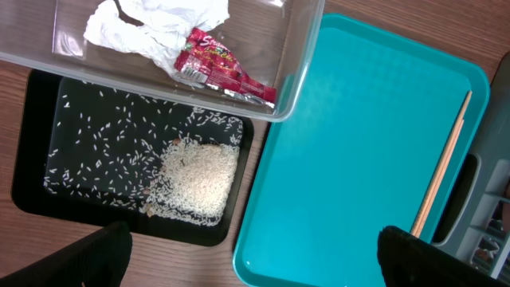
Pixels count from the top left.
**Question:** For the next grasp on the black tray at (64, 206), shift left or shift right? Answer in JSON.
**Answer:** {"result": "left"}

**Question:** How far am I from the red wrapper at (208, 64), measured at the fingertips in inches? Answer in JSON.
**Answer:** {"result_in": 10.7}

**Question:** After going 10 inches forward, am I still short of the black tray at (64, 206)? Answer in JSON.
**Answer:** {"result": false}

